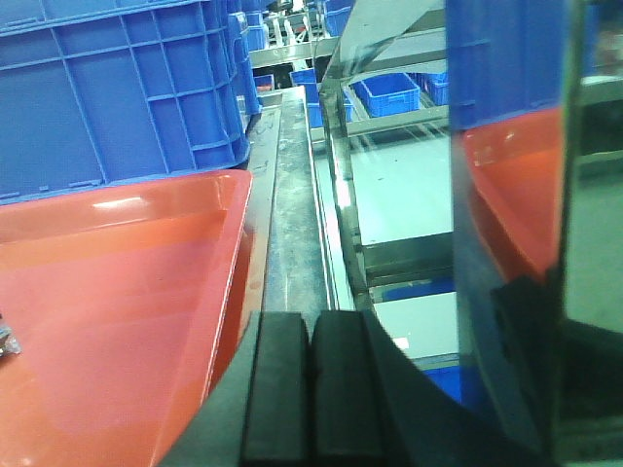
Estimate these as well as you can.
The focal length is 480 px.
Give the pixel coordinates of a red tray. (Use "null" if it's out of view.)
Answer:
[128, 293]
